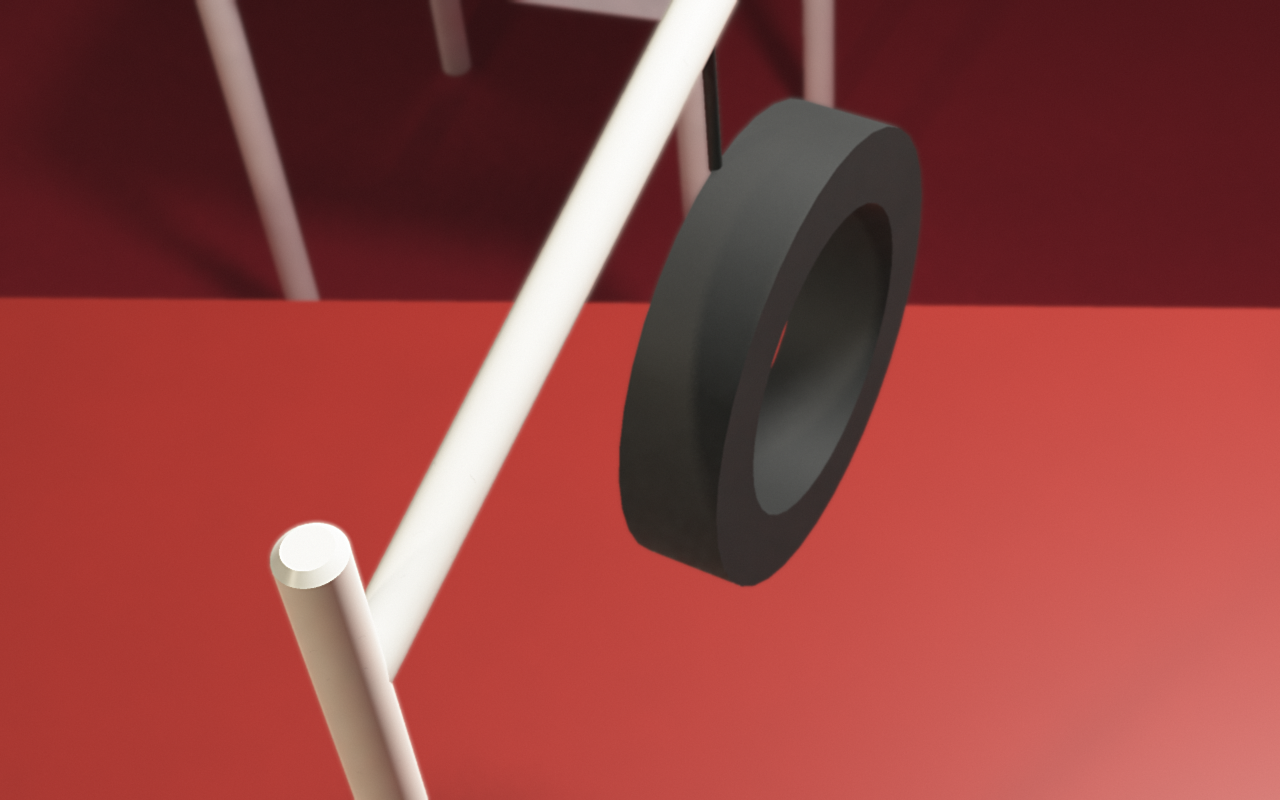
camera proximity the point at 420,755 vs the point at 637,431 = point at 637,431
proximity winner the point at 729,29 vs the point at 578,205 = point at 578,205
nearest to cam (the point at 1143,267|the point at 670,704) = point at 670,704
straight-line distance the point at 729,29 to the point at 578,205 (millimetres) = 1727
spatial distance the point at 637,431 to the point at 1143,267 (millimetres) = 1456
3D distance between the point at 670,704 and the point at 314,725 (millimetres) = 121
the point at 314,725 camera depth (millimetres) = 684
